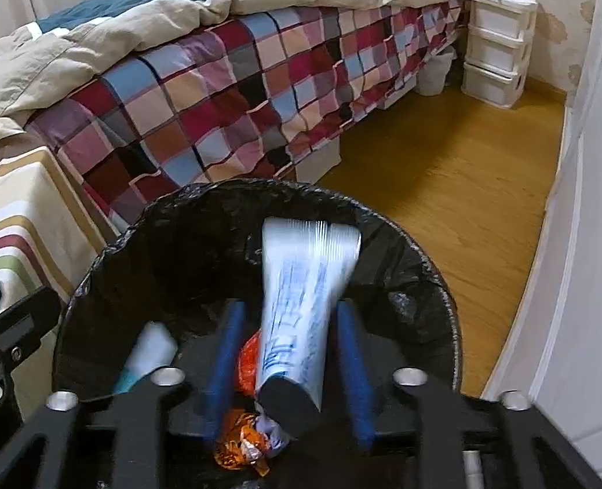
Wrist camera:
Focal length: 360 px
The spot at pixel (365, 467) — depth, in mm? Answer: It's 187 millimetres away.
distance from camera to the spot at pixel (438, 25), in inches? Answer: I'd say 42.8 inches.
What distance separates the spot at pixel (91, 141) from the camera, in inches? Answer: That's 15.8 inches.
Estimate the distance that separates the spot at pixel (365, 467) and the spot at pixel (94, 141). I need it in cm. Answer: My estimate is 47.1 centimetres.
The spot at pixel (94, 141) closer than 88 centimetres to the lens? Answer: yep
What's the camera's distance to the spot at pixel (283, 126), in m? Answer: 0.692 metres from the camera.
